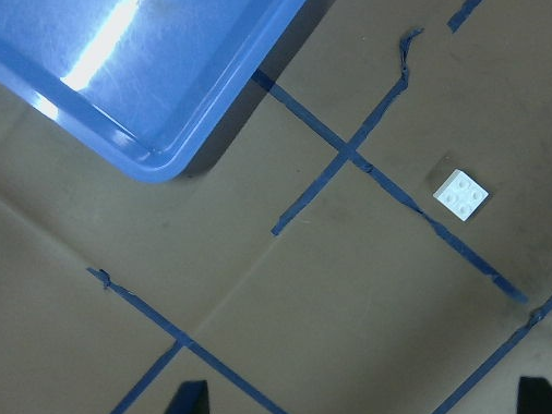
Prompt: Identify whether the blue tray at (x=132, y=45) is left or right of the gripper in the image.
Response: left

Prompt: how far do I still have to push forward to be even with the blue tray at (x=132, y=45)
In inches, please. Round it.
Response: 12 inches

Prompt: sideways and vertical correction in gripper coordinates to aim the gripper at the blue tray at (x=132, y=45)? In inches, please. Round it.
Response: left: 7 inches, up: 7 inches

